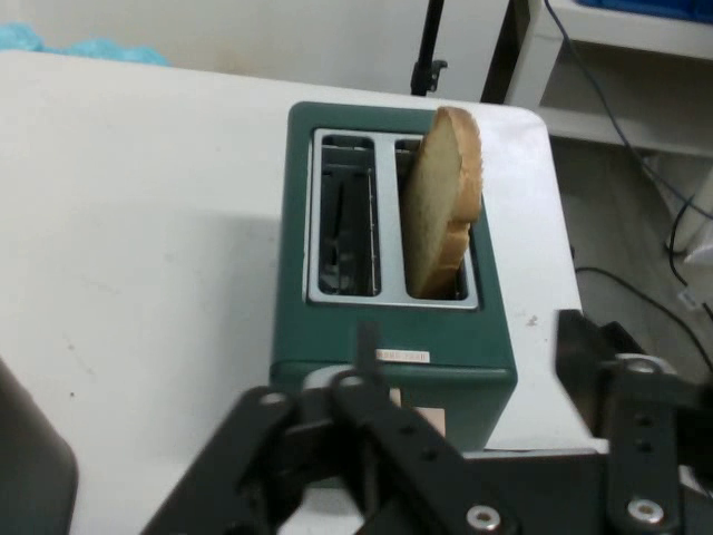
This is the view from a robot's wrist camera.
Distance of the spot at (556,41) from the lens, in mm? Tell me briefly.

1112 mm from the camera.

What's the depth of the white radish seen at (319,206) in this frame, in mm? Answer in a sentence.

I can't answer that: there isn't a white radish in the photo.

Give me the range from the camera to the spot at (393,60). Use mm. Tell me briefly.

1086 mm.

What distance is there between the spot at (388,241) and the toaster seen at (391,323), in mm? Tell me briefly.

Approximately 57 mm.

